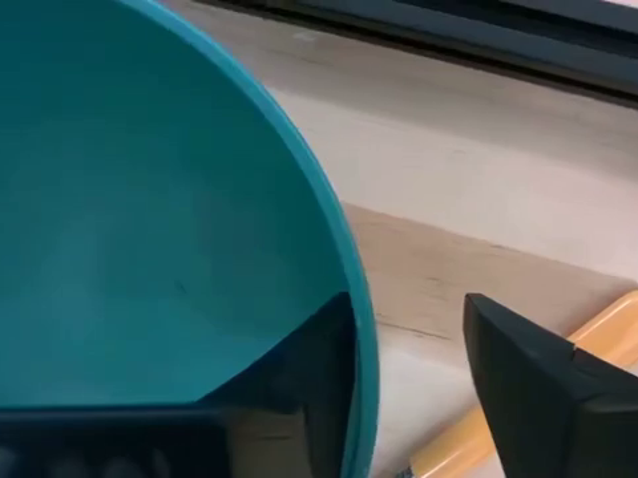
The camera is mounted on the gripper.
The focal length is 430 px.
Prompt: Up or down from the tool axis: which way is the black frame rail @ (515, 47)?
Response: Move up.

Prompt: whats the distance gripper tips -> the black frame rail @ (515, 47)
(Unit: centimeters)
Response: Looks like 8.3cm.

